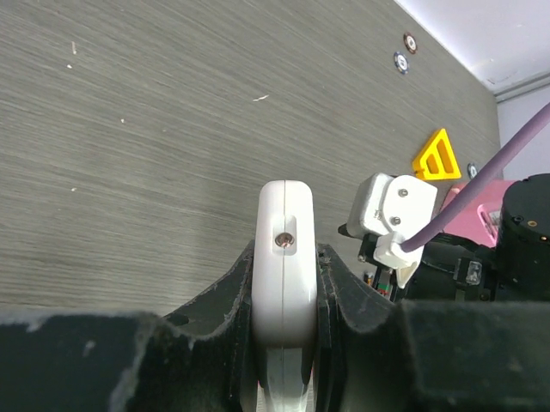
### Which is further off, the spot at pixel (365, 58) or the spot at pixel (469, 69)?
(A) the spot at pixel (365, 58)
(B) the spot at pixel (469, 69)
(B) the spot at pixel (469, 69)

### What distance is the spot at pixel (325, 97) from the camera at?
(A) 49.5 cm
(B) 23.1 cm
(A) 49.5 cm

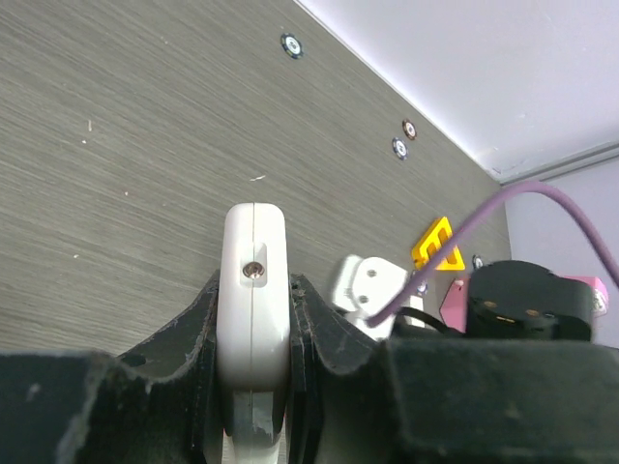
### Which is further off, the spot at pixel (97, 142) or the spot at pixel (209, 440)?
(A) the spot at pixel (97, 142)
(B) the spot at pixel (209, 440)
(A) the spot at pixel (97, 142)

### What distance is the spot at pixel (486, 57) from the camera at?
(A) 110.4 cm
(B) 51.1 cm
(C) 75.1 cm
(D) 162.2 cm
(C) 75.1 cm

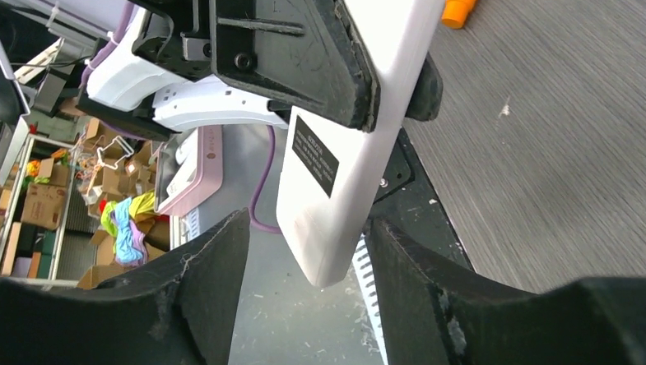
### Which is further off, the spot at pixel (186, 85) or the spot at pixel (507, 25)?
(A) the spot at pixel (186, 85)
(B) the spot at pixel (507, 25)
(A) the spot at pixel (186, 85)

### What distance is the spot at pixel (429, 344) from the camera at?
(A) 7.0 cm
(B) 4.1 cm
(A) 7.0 cm

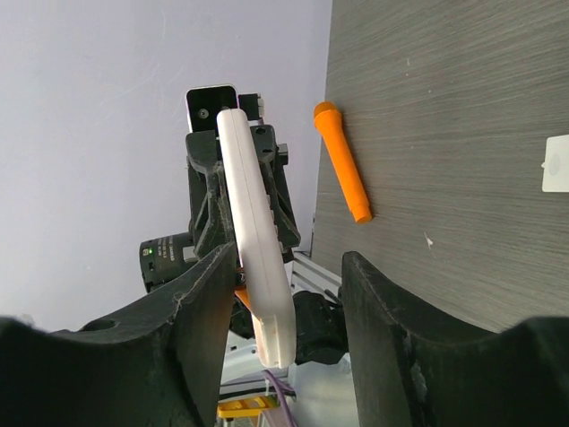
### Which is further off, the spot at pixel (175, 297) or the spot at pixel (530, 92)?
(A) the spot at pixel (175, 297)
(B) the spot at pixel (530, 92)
(B) the spot at pixel (530, 92)

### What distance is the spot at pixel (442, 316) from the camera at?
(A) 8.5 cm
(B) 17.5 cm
(A) 8.5 cm

